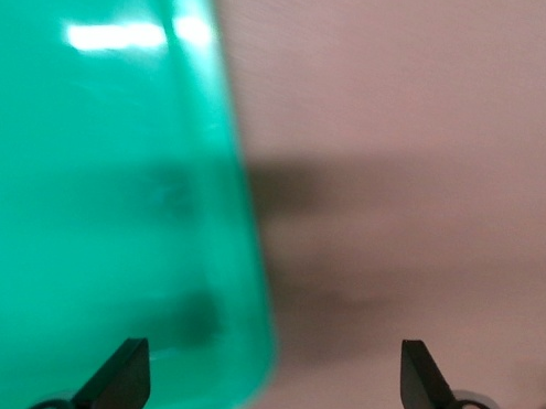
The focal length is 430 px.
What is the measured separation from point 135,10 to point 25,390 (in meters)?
0.192

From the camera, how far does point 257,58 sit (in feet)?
0.646

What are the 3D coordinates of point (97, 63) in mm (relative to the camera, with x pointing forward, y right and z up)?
(194, -78, 63)

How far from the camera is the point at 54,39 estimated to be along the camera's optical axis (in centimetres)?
19.1

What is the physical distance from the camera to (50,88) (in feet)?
0.641

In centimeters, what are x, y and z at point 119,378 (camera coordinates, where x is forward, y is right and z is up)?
(13.1, -4.5, -5.2)

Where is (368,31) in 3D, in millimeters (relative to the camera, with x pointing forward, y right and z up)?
(198, 46, 83)

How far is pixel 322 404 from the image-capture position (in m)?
0.242

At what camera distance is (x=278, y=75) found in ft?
0.654

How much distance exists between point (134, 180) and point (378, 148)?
4.72 inches

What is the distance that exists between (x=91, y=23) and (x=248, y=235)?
0.381 ft

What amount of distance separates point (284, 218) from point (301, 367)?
3.34 inches

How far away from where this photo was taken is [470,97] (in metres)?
0.208

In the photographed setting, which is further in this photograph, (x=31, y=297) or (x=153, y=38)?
(x=31, y=297)

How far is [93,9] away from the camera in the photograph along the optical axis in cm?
18.9

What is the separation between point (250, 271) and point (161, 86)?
93 mm

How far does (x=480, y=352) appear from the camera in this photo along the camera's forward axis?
242mm

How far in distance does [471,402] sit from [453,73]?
0.157 m

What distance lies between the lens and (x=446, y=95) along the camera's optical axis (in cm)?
20.7

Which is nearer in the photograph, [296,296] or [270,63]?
[270,63]
